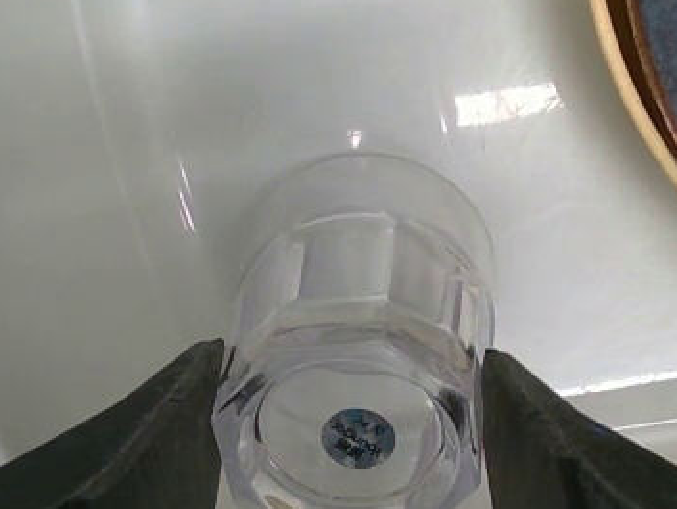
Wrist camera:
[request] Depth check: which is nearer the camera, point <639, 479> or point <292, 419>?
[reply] point <639, 479>
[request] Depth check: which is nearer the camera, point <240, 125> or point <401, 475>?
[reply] point <401, 475>
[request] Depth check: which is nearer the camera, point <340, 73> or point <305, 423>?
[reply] point <305, 423>
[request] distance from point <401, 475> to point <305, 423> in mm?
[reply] 19
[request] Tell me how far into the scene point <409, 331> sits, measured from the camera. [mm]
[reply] 126
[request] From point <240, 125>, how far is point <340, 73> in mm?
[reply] 29
